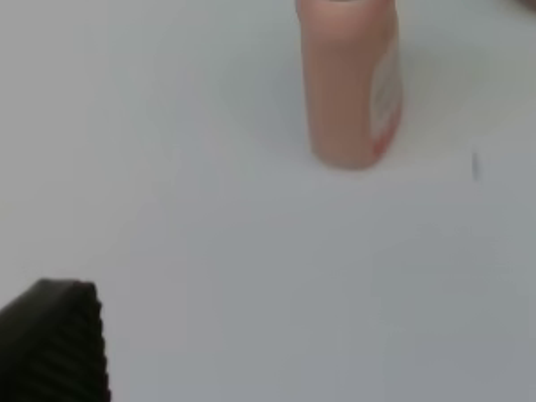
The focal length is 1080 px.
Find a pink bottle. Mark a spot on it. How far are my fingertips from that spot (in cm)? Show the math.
Where the fingertips would meet: pixel (453, 309), depth ~ 12.4 cm
Pink bottle: pixel (348, 48), depth ~ 35.2 cm
Ahead = object depth - fingertip depth = 35.2 - 12.4 = 22.8 cm
Right of the fingertips ~ -2.8 cm
Down from the fingertips ~ -2.9 cm
Distance = sqrt(ahead**2 + right**2 + down**2) = sqrt(22.8**2 + (-2.8)**2 + (-2.9)**2) = 23.2 cm
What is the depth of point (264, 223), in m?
0.403
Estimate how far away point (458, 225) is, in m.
0.405
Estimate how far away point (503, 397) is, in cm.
36.7
